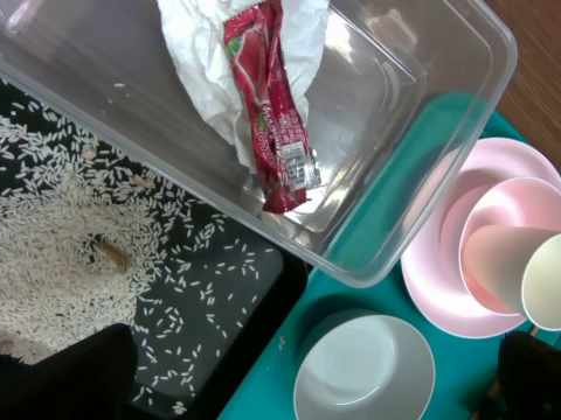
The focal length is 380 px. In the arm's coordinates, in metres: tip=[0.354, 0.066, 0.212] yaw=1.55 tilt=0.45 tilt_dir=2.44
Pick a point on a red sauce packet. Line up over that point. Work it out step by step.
Red sauce packet: pixel (285, 165)
Going straight down, the gripper lands at: (239, 222)
Error right in the image ≈ 0.030 m
Error up in the image ≈ 0.046 m
Image right, in the arm's axes = (cos(yaw), sin(yaw)) = (cos(1.55), sin(1.55)) = (0.021, 1.000)
Image up, in the arm's axes = (-sin(yaw), cos(yaw)) = (-1.000, 0.021)
Move = error right * image right + error up * image up = 0.030 * (0.021, 1.000) + 0.046 * (-1.000, 0.021) = (-0.045, 0.031) m
Target = tip + move = (0.354, 0.066) + (-0.045, 0.031) = (0.309, 0.097) m
Length of the move = sqrt((-0.045)^2 + 0.031^2) = 0.055 m
Lined up before moving (within 0.02 m)? 0.055 >= 0.02, so no
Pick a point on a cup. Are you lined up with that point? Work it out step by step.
Cup: pixel (537, 267)
Going straight down, the gripper lands at: (239, 222)
Error right in the image ≈ 0.204 m
Error up in the image ≈ -0.027 m
Image right, in the arm's axes = (cos(yaw), sin(yaw)) = (cos(1.55), sin(1.55)) = (0.021, 1.000)
Image up, in the arm's axes = (-sin(yaw), cos(yaw)) = (-1.000, 0.021)
Move = error right * image right + error up * image up = 0.204 * (0.021, 1.000) + (-0.027) * (-1.000, 0.021) = (0.031, 0.203) m
Target = tip + move = (0.354, 0.066) + (0.031, 0.203) = (0.385, 0.269) m
Length of the move = sqrt(0.031^2 + 0.203^2) = 0.205 m
Lined up (within 0.02 m)? 0.205 >= 0.02, so no
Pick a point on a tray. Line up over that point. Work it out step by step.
Tray: pixel (464, 356)
Going straight down, the gripper lands at: (239, 222)
Error right in the image ≈ 0.220 m
Error up in the image ≈ -0.142 m
Image right, in the arm's axes = (cos(yaw), sin(yaw)) = (cos(1.55), sin(1.55)) = (0.021, 1.000)
Image up, in the arm's axes = (-sin(yaw), cos(yaw)) = (-1.000, 0.021)
Move = error right * image right + error up * image up = 0.220 * (0.021, 1.000) + (-0.142) * (-1.000, 0.021) = (0.147, 0.217) m
Target = tip + move = (0.354, 0.066) + (0.147, 0.217) = (0.501, 0.283) m
Length of the move = sqrt(0.147^2 + 0.217^2) = 0.262 m
Lined up before moving (within 0.02 m)? 0.262 >= 0.02, so no
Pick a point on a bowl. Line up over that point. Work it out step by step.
Bowl: pixel (366, 373)
Going straight down, the gripper lands at: (239, 222)
Error right in the image ≈ 0.111 m
Error up in the image ≈ -0.143 m
Image right, in the arm's axes = (cos(yaw), sin(yaw)) = (cos(1.55), sin(1.55)) = (0.021, 1.000)
Image up, in the arm's axes = (-sin(yaw), cos(yaw)) = (-1.000, 0.021)
Move = error right * image right + error up * image up = 0.111 * (0.021, 1.000) + (-0.143) * (-1.000, 0.021) = (0.145, 0.108) m
Target = tip + move = (0.354, 0.066) + (0.145, 0.108) = (0.499, 0.174) m
Length of the move = sqrt(0.145^2 + 0.108^2) = 0.181 m
Lined up before moving (within 0.02 m)? 0.181 >= 0.02, so no
